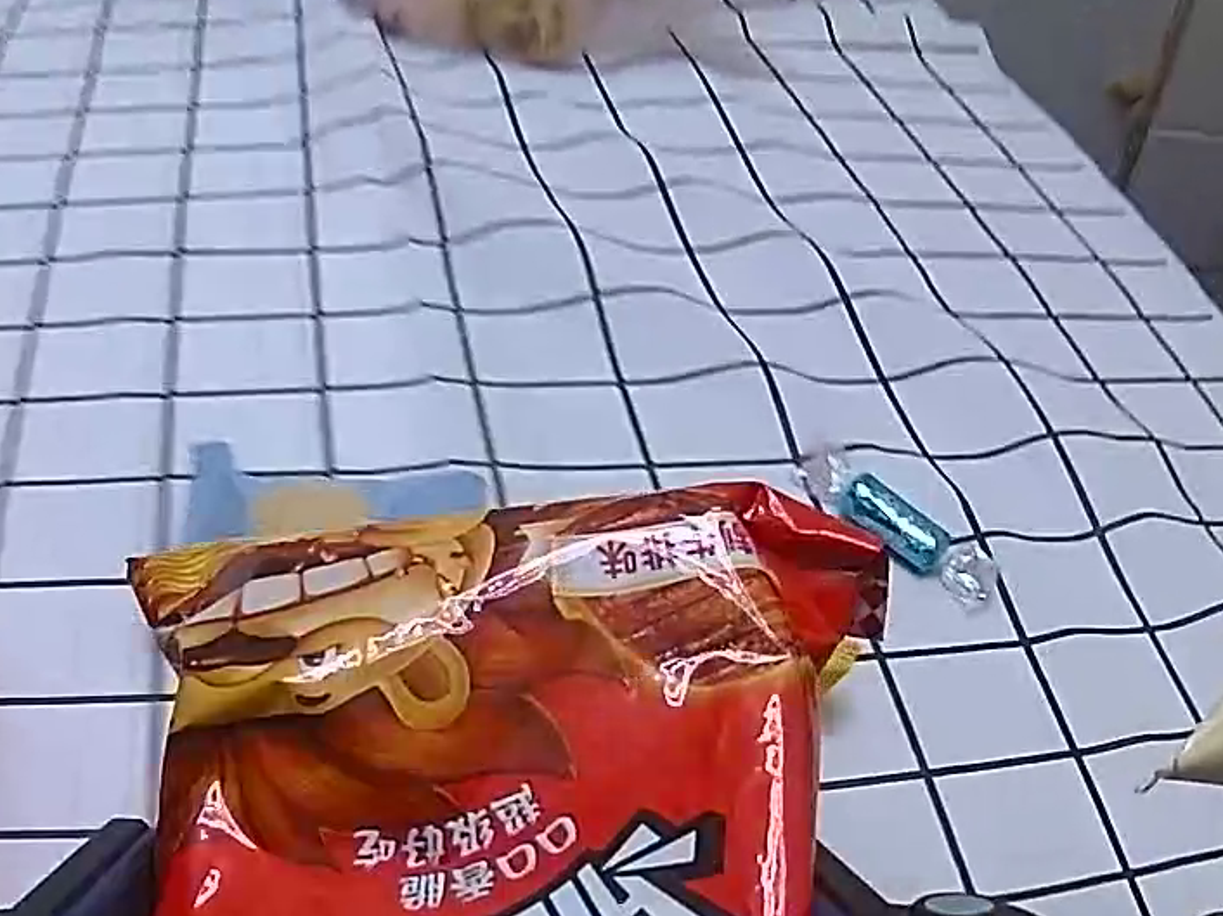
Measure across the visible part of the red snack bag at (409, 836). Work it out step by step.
Real span ≈ 6.5 cm
Endpoints: (159, 813), (809, 874)
Span in the image = √((809 - 159)² + (874 - 813)²) = 653 px
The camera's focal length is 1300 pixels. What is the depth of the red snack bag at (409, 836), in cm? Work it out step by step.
Depth = focal length · real span / span in the image = 1300 · 6.5 / 653 = 12.9 cm
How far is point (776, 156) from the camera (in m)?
0.522
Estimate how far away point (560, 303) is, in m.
0.433
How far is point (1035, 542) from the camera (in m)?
0.369
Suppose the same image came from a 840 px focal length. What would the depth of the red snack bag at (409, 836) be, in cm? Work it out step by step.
Depth = focal length · real span / span in the image = 840 · 6.5 / 653 = 8.4 cm
